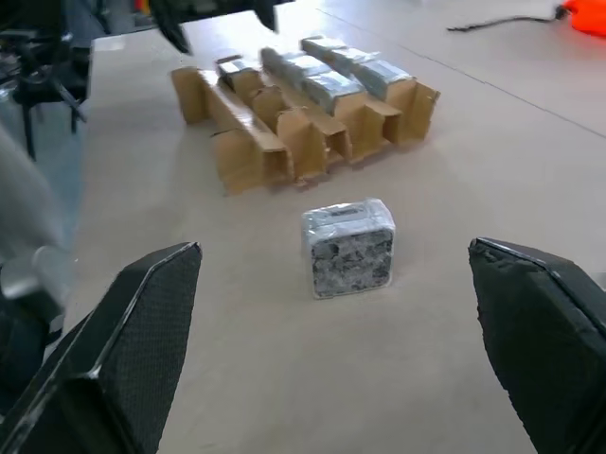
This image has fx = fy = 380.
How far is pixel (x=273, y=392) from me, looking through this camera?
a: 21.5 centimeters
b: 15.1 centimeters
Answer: b: 15.1 centimeters
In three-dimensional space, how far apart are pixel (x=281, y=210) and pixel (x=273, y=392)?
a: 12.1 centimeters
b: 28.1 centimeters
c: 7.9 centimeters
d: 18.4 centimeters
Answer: a: 12.1 centimeters
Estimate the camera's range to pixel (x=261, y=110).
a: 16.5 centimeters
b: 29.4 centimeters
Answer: b: 29.4 centimeters
